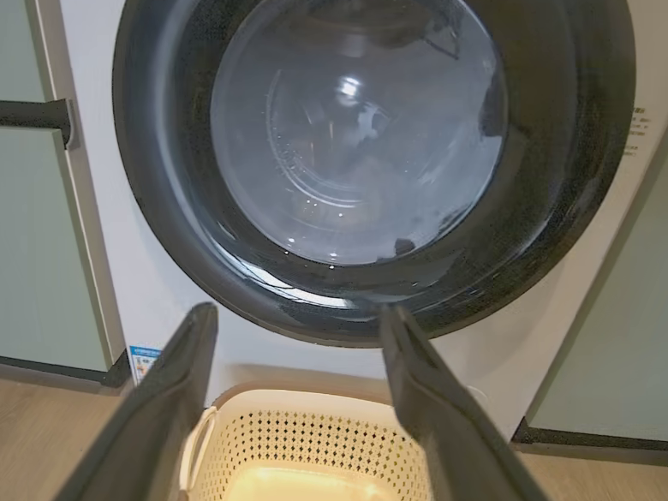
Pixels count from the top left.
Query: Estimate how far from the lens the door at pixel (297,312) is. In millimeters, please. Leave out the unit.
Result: 511
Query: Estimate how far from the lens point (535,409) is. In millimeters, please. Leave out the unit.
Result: 620
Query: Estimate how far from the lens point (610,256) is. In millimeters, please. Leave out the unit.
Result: 488
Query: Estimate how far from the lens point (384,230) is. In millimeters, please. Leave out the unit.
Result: 490
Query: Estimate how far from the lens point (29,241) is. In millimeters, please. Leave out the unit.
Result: 529
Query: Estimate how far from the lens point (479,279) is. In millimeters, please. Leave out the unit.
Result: 467
